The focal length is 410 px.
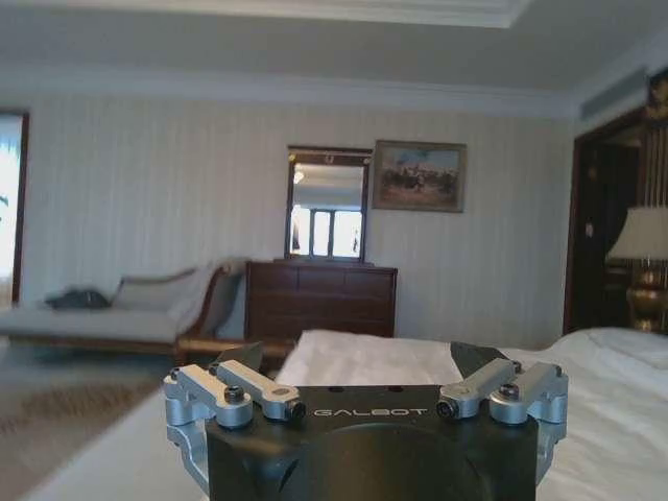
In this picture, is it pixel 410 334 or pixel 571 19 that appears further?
pixel 410 334

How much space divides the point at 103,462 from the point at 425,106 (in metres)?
3.478

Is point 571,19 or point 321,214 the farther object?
point 321,214

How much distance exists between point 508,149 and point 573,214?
782 mm

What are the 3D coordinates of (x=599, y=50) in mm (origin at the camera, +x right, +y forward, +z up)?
(1854, 2886, 1447)

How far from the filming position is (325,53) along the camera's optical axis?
310.0cm

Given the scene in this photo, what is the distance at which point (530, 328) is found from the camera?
3.605m

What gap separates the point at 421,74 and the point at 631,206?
6.419ft

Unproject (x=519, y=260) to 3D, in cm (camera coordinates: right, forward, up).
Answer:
(160.4, 361.0, -4.2)

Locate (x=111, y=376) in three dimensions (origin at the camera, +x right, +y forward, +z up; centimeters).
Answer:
(-157.2, 285.0, -84.2)

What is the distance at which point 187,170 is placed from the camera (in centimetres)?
360.6

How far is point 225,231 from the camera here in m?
3.604

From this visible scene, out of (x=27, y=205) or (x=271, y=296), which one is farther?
(x=27, y=205)

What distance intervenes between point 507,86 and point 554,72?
385 mm

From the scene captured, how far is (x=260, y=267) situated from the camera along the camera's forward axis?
3.148m

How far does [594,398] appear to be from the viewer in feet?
3.411

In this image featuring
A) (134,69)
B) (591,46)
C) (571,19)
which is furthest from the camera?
(134,69)

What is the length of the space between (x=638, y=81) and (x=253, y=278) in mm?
3070

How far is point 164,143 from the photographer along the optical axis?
3606 millimetres

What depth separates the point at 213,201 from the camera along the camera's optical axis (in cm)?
360.5

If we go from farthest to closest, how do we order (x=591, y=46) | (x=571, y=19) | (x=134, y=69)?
(x=134, y=69)
(x=591, y=46)
(x=571, y=19)

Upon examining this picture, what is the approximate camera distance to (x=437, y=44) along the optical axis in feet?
9.494

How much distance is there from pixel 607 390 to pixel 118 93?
13.354 ft
